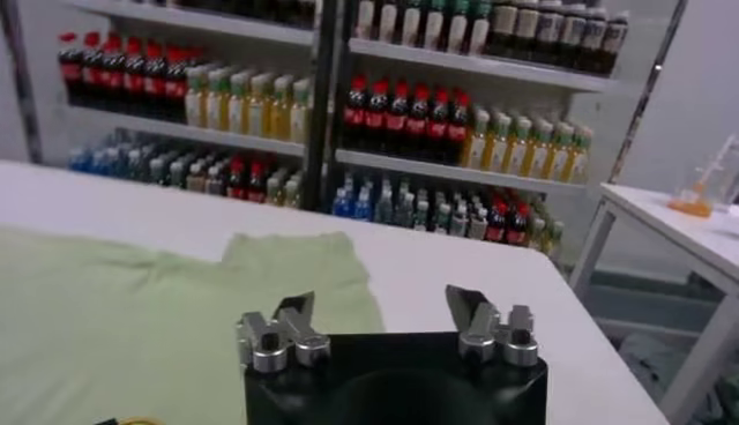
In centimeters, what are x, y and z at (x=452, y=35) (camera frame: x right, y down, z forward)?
(25.0, -58.0, 121.8)

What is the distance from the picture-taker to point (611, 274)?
2171 millimetres

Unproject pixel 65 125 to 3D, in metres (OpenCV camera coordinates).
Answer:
(-1.214, -0.361, 1.492)

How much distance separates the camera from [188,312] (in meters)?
0.391

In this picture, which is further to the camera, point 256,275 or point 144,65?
point 144,65

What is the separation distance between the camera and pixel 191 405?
297 millimetres

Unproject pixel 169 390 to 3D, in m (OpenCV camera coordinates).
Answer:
(-0.165, 0.140, 0.306)

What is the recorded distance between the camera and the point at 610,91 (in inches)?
49.12

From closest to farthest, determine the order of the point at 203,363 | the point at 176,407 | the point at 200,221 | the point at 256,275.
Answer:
the point at 176,407 < the point at 203,363 < the point at 256,275 < the point at 200,221

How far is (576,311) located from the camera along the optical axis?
0.501 m

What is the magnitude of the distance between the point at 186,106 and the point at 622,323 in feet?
5.725

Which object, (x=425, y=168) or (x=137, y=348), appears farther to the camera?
(x=425, y=168)

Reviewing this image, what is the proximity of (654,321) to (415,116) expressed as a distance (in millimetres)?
1718

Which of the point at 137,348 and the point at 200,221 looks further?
the point at 200,221

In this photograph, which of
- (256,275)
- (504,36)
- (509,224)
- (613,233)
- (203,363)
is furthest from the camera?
(613,233)

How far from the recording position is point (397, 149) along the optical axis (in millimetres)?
1338

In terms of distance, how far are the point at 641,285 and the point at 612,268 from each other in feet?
0.727

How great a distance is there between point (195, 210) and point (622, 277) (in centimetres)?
235.5

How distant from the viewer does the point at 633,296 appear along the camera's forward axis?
2180 mm

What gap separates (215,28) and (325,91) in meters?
0.416

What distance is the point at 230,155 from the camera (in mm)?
1564

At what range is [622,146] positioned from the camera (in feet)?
3.869

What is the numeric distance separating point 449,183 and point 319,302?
4.013ft
